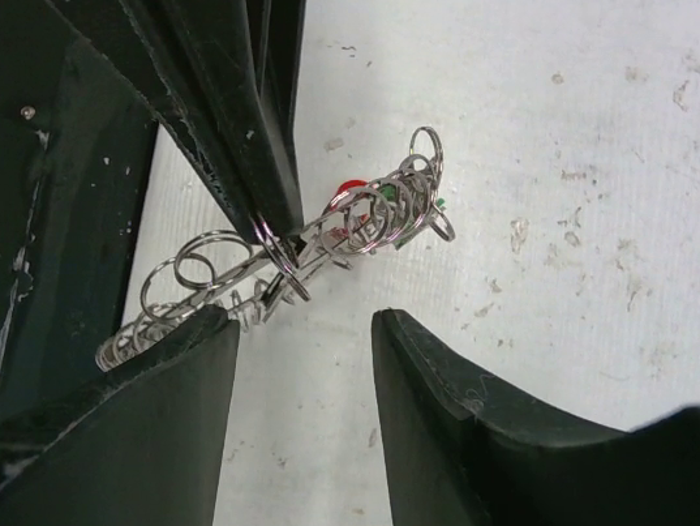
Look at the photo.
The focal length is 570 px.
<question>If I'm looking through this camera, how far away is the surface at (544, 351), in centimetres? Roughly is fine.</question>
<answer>Approximately 34 centimeters.</answer>
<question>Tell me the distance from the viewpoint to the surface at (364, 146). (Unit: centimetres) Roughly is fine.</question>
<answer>Approximately 35 centimeters.</answer>
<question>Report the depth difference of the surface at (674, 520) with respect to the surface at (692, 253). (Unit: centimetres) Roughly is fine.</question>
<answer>Approximately -32 centimeters.</answer>
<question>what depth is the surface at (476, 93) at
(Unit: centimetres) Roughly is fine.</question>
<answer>Approximately 35 centimeters.</answer>
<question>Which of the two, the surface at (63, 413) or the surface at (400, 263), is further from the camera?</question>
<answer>The surface at (400, 263).</answer>
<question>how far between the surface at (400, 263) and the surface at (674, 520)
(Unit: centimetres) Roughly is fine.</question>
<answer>Approximately 31 centimeters.</answer>
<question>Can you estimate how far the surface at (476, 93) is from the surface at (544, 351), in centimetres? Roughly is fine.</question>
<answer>Approximately 16 centimeters.</answer>
